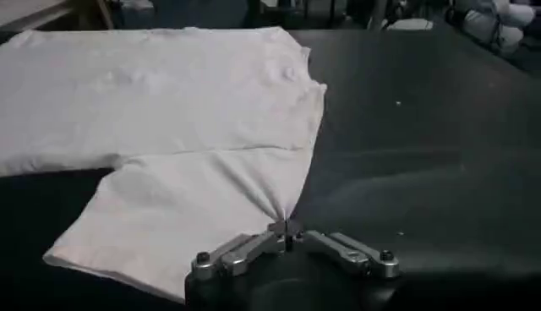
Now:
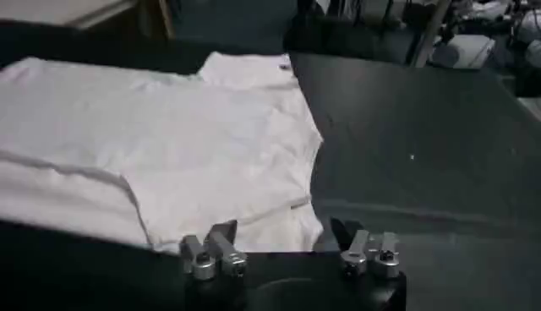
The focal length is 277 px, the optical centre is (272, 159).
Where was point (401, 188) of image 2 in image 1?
[397, 131]
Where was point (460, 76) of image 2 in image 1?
[421, 35]
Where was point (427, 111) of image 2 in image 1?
[400, 65]
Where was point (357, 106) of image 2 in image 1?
[333, 69]
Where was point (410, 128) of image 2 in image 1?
[389, 80]
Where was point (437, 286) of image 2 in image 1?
[462, 213]
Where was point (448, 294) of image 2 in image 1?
[475, 218]
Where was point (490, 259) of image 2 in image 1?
[503, 180]
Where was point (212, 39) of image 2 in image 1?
hidden
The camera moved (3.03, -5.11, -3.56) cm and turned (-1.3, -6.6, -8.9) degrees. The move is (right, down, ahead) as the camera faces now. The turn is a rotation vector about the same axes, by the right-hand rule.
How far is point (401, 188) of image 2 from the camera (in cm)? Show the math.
Same point in image 1: (397, 131)
Lens distortion: small
Corrected for the turn = (397, 131) rotated by (1.3, 6.6, 8.9) degrees = (441, 146)
Parallax in y = 146 − 188 = -42 px
Pixels from centre = 146 − 159 = -13 px
Depth = (focal length × move down − pixels from centre × move ahead) / parallax = (277 × (-5.11) − (-13) × (-3.56)) / (-42) = (-1415.47 − 46.28) / (-42) = -1461.75 / (-42) = 34.8 cm
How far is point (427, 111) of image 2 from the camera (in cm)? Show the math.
Same point in image 1: (400, 65)
Lens distortion: small
Corrected for the turn = (400, 65) rotated by (1.3, 6.6, 8.9) degrees = (457, 77)
Parallax in y = 77 − 111 = -34 px
Pixels from centre = 77 − 159 = -82 px
Depth = (focal length × move down − pixels from centre × move ahead) / parallax = (277 × (-5.11) − (-82) × (-3.56)) / (-34) = (-1415.47 − 291.92) / (-34) = -1707.39 / (-34) = 50.2 cm
